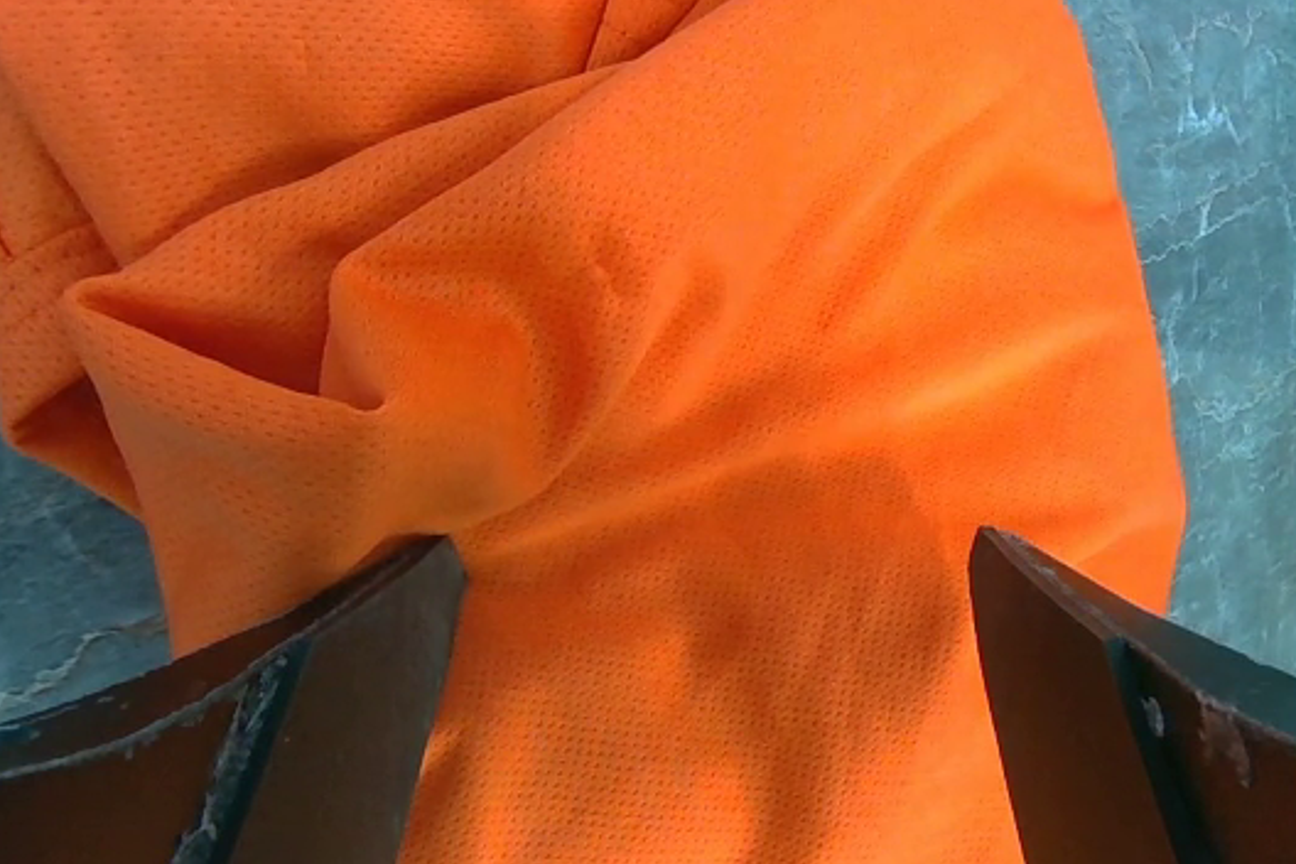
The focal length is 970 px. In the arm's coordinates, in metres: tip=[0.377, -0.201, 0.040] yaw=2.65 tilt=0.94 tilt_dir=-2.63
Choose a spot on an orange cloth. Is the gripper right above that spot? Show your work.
Orange cloth: pixel (673, 258)
Where the gripper would land: (696, 556)
Error right in the picture: about -0.009 m
Error up in the picture: about 0.045 m
Picture right, in the arm's axes = (cos(yaw), sin(yaw)) = (cos(2.65), sin(2.65)) = (-0.882, 0.472)
Picture up, in the arm's axes = (-sin(yaw), cos(yaw)) = (-0.472, -0.882)
Move = error right * picture right + error up * picture up = -0.009 * (-0.882, 0.472) + 0.045 * (-0.472, -0.882) = (-0.013, -0.044) m
Goal = tip + move = (0.377, -0.201) + (-0.013, -0.044) = (0.364, -0.245) m
Length of the move = sqrt((-0.013)^2 + (-0.044)^2) = 0.046 m
Lined up (within 0.02 m)? 0.046 >= 0.02, so no
